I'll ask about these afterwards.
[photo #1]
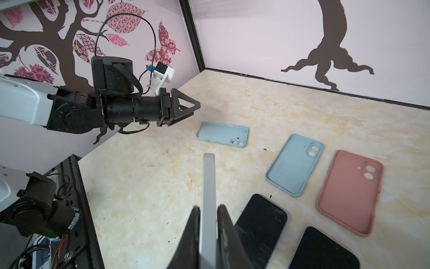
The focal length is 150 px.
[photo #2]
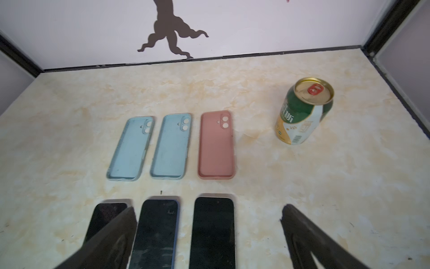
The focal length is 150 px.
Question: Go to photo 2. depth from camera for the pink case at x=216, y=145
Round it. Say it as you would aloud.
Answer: Thirty-three centimetres

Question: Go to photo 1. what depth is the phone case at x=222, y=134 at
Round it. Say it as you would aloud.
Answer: Forty-seven centimetres

